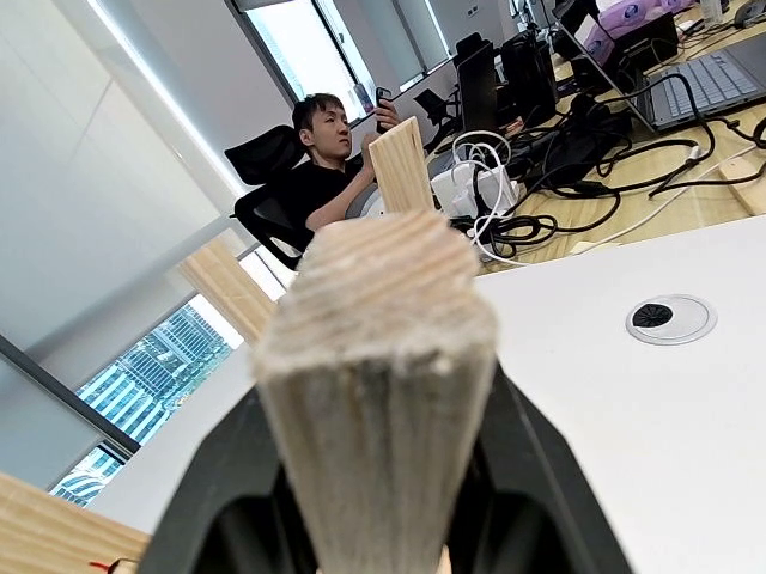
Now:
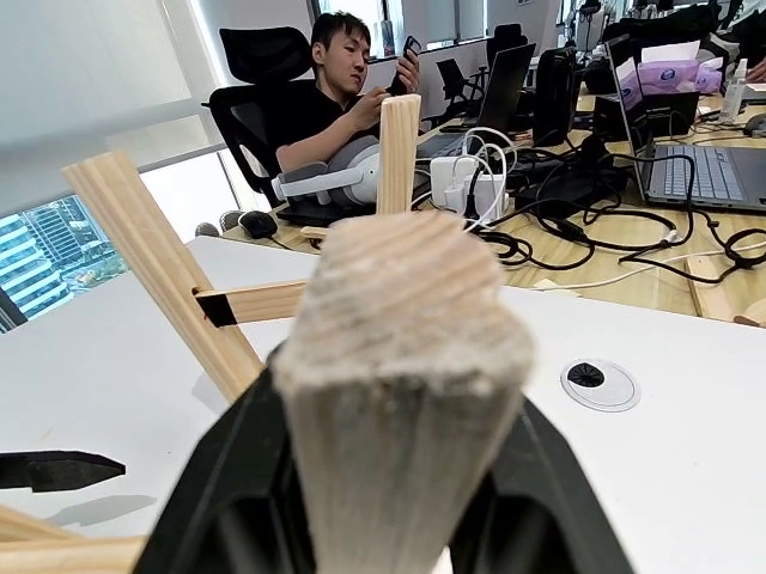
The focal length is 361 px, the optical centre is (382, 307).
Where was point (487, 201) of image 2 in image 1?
[495, 194]
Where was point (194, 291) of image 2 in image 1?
hidden
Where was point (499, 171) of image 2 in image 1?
[495, 164]
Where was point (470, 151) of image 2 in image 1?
[464, 158]
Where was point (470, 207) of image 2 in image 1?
[481, 206]
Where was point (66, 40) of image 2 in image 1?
[111, 208]
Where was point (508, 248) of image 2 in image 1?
[530, 228]
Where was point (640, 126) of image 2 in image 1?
[626, 67]
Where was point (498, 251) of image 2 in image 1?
[523, 234]
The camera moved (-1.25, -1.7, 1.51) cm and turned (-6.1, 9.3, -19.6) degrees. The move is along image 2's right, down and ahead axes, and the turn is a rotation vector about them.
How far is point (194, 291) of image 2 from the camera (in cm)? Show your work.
Match in image 1: hidden, so can't triangulate
Depth by eye: about 17.9 cm
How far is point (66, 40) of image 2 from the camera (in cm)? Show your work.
Match in image 1: (111, 208)
Lens distortion: small
With the camera's turn undone = (111, 208) rotated by (6.1, -9.3, 19.6) degrees = (58, 32)
Shift in x = 58 - 66 = -8 px, too small to triangulate
Depth by eye: about 120.2 cm
